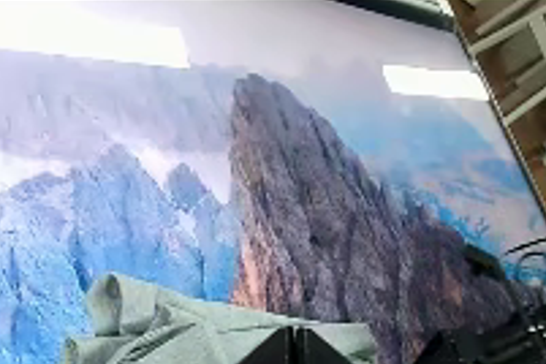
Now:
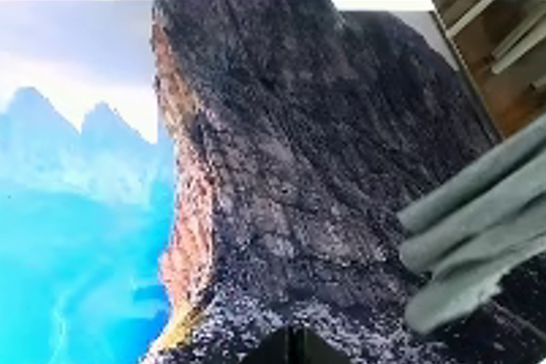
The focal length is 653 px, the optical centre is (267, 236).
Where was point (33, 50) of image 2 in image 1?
[126, 112]
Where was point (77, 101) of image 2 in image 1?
[160, 161]
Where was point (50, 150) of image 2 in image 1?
[133, 203]
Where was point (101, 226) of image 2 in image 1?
[173, 277]
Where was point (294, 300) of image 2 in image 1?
out of view
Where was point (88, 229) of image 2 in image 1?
[161, 279]
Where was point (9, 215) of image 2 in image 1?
[93, 260]
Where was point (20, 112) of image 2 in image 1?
[110, 167]
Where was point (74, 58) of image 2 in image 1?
[161, 121]
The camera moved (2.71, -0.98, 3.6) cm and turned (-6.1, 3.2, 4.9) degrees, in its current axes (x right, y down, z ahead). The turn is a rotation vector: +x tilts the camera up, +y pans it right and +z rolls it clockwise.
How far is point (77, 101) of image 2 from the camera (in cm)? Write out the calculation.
Match in image 1: (160, 161)
Lens distortion: small
Without the rotation = (160, 161) rotated by (6.1, -3.2, -4.9) degrees = (111, 100)
Disparity in x = 111 − 77 = 34 px
Pixels from centre = 111 − 267 = -156 px
Depth = (focal length × move right − pixels from centre × move ahead) / disparity = (653 × 2.71 − (-156) × 3.6) / 34 = (1769.63 − (-561.6)) / 34 = 2331.23 / 34 = 68.6 cm
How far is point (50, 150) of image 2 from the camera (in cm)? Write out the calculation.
Match in image 1: (133, 203)
Lens distortion: small
Without the rotation = (133, 203) rotated by (6.1, -3.2, -4.9) degrees = (88, 145)
Disparity in x = 88 − 50 = 38 px
Pixels from centre = 88 − 267 = -179 px
Depth = (focal length × move right − pixels from centre × move ahead) / disparity = (653 × 2.71 − (-179) × 3.6) / 38 = (1769.63 − (-644.4)) / 38 = 2414.03 / 38 = 63.5 cm
